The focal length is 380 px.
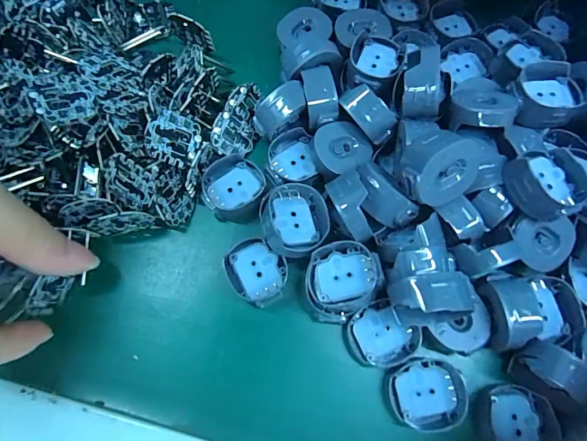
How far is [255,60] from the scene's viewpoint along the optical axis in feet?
0.663

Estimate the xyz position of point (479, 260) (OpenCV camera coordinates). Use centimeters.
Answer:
(7.2, 1.5, 14.6)

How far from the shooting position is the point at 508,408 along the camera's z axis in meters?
0.147

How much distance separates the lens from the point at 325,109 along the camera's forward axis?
6.72 inches

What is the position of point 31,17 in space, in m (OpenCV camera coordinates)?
(-0.125, -0.097, 0.181)

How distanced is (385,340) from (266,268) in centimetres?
5.7

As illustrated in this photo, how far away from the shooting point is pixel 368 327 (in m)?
0.154

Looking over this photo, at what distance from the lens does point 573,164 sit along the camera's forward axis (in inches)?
5.83

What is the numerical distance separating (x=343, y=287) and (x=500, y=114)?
0.093 metres

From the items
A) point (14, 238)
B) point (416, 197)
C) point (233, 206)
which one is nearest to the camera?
point (14, 238)

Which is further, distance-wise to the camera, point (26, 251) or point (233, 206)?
point (233, 206)

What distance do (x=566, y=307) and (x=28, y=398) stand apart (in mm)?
220

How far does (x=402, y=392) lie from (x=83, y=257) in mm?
133

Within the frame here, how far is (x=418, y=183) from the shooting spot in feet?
0.457

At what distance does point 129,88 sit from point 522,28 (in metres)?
0.196

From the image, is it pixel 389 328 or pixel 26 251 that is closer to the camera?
pixel 26 251

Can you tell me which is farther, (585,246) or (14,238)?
(585,246)

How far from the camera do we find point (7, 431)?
145 millimetres

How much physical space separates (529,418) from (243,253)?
129 mm

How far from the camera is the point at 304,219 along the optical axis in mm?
157

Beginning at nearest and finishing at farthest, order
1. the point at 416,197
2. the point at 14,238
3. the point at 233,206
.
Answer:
the point at 14,238 → the point at 416,197 → the point at 233,206

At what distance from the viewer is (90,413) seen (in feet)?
0.484

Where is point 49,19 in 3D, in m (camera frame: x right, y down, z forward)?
(-0.118, -0.097, 0.183)
